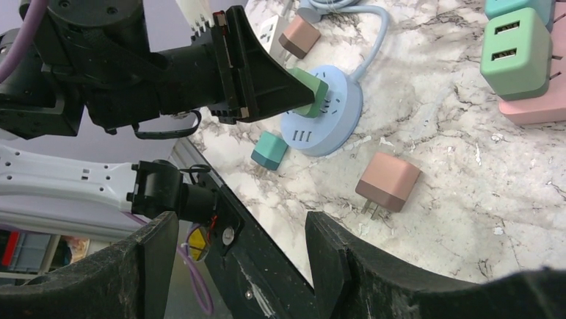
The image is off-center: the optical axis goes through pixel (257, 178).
Prompt: Using camera axes x right, y down, z forward, what displacement in millimetres would take the gripper's fingertips to the green USB plug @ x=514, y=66?
Response: (160, -85, 38)

Prompt: how far away is the round blue socket hub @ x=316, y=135 from the gripper's fingertips in x, y and z? use millimetres and camera axes x right, y down, z forward, measuring from the fingertips.
Response: (75, -68, 221)

